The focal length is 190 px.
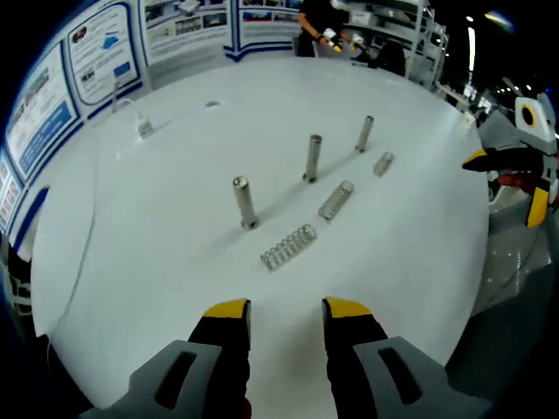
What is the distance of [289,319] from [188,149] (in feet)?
0.882

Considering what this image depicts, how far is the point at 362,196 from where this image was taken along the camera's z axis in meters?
0.200

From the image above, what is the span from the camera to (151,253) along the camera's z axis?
0.155 meters

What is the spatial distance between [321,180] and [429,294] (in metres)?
0.179

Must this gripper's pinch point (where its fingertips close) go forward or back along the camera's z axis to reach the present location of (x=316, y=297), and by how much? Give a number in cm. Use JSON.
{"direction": "forward", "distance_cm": 2.4}

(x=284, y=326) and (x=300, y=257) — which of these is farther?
(x=300, y=257)

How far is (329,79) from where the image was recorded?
511 millimetres

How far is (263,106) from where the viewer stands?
1.106 feet

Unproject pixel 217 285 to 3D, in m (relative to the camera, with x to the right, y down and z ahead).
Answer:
(-0.056, 0.061, 0.143)

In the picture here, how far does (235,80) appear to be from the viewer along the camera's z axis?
48.6cm

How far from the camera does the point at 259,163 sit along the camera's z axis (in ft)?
0.752

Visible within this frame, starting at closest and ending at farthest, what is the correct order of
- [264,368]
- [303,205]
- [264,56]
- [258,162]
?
1. [264,368]
2. [303,205]
3. [258,162]
4. [264,56]

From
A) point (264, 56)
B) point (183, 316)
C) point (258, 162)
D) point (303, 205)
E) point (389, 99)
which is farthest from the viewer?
point (264, 56)

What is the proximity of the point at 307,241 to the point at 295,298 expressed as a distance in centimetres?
5.3

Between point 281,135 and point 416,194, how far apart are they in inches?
8.52

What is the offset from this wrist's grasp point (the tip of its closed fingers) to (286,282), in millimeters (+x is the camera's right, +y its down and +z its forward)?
(0, -2, 31)

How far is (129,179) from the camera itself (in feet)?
0.720

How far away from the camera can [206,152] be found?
0.246m

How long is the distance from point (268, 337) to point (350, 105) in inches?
18.24

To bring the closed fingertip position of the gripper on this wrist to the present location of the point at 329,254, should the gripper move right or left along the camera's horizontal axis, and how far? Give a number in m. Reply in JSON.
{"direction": "right", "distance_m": 0.039}

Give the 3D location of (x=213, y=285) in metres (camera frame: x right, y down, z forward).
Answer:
(-0.060, 0.061, 0.143)

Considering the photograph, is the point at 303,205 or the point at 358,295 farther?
the point at 303,205

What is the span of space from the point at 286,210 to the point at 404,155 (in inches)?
9.30

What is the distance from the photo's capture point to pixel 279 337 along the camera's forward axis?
0.120 metres

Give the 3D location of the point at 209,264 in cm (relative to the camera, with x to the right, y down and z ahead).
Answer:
(-6.6, 4.6, 15.3)

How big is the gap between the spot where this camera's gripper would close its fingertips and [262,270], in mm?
44

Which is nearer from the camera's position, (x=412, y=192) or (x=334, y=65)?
(x=412, y=192)
